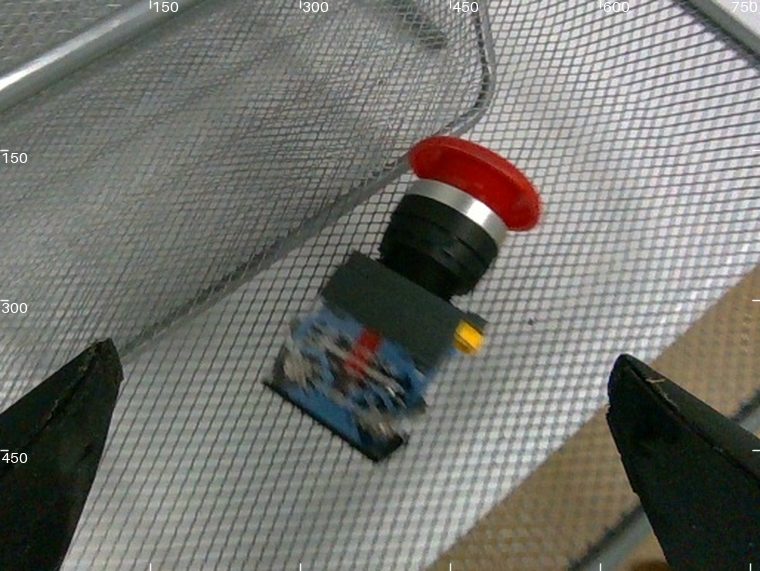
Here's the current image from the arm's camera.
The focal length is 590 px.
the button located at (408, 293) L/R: right
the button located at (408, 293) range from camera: 13.0 centimetres
